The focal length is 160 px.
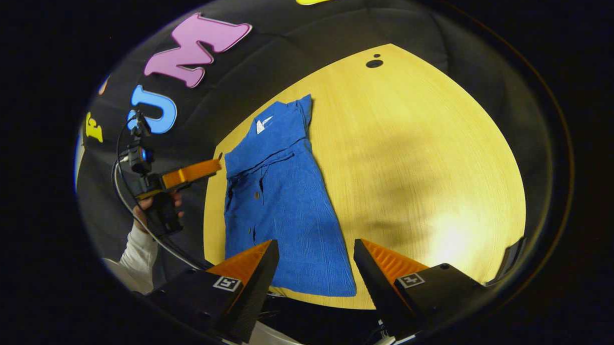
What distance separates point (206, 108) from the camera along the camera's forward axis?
0.553m

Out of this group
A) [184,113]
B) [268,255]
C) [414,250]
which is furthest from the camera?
[184,113]

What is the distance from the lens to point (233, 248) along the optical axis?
1.409 ft

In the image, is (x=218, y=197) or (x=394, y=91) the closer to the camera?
(x=394, y=91)

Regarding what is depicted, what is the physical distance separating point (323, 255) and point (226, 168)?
20.97 inches

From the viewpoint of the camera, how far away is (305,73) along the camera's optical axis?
19.66 inches

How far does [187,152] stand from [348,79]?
1.058 m

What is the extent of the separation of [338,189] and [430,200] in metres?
0.158

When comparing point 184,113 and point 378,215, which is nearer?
point 378,215

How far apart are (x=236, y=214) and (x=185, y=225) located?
981 millimetres

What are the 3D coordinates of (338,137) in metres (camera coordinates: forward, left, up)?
(0.317, -0.065, 0.082)

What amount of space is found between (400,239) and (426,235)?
40 mm

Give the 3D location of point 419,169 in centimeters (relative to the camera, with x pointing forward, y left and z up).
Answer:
(19.6, -16.8, 0.7)

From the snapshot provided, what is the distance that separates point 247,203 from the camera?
1.442ft

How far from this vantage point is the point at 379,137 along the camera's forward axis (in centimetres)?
25.7

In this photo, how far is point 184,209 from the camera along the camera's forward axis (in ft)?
3.018

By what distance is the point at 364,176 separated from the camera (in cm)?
25.3

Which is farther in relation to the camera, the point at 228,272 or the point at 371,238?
the point at 371,238

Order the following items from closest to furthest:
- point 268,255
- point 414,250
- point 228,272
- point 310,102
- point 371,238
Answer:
point 228,272
point 268,255
point 414,250
point 371,238
point 310,102

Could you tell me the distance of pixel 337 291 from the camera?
0.191 metres

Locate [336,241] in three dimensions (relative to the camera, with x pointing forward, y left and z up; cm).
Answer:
(23.3, -4.8, -12.7)

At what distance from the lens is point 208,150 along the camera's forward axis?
0.931 m

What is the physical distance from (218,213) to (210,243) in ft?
0.669
